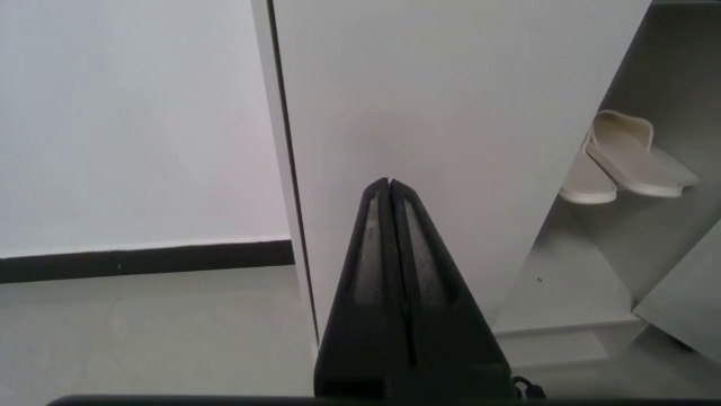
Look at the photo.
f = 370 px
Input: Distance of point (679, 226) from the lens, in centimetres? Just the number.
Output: 47.1
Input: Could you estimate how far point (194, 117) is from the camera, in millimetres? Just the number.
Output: 534
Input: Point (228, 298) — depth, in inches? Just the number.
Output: 27.7
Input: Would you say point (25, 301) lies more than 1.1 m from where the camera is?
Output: no
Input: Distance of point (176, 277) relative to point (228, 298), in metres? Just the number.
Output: 0.122
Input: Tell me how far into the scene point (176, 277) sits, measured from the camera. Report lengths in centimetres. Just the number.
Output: 73.2
